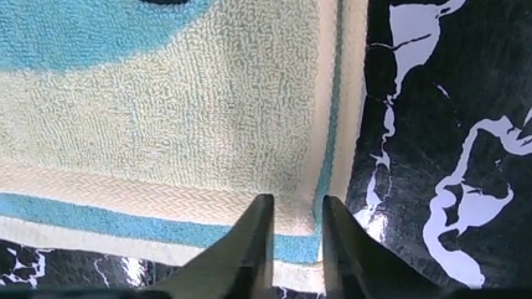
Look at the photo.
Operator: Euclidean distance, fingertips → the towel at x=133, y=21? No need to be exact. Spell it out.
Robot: seven centimetres
